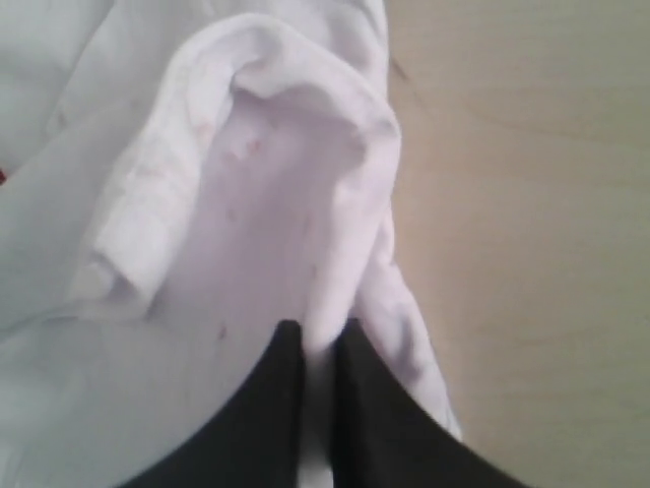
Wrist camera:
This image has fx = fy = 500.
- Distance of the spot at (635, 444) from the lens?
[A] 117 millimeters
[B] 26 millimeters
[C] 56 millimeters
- [A]
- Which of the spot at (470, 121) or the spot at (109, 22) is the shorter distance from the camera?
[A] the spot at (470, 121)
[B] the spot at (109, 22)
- [A]
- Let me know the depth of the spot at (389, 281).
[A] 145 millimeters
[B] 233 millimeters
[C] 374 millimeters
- [A]
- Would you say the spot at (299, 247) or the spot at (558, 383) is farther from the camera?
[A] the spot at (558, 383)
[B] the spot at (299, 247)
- [B]
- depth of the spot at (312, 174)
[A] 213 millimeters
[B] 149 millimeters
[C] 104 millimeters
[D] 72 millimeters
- [B]
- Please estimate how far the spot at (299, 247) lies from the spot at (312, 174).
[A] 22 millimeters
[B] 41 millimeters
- [A]
